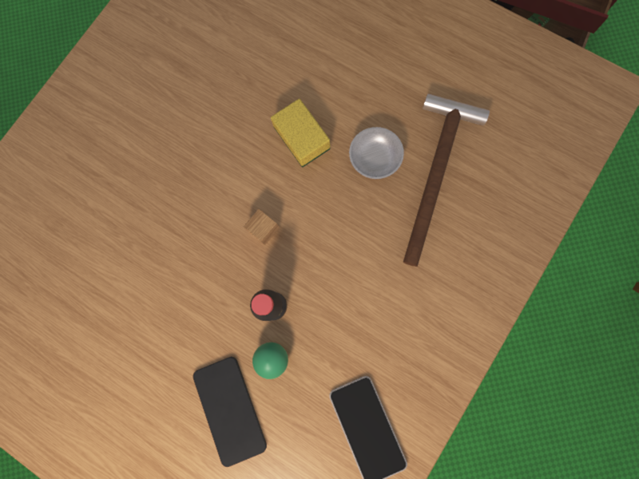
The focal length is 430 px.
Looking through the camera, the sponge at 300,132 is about 73.5 centimeters away.
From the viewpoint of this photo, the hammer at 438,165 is 73.0 centimeters away.
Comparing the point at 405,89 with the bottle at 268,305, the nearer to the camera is the bottle at 268,305.
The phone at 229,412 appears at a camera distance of 69.3 centimeters.
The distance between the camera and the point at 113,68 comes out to 81.8 centimeters.
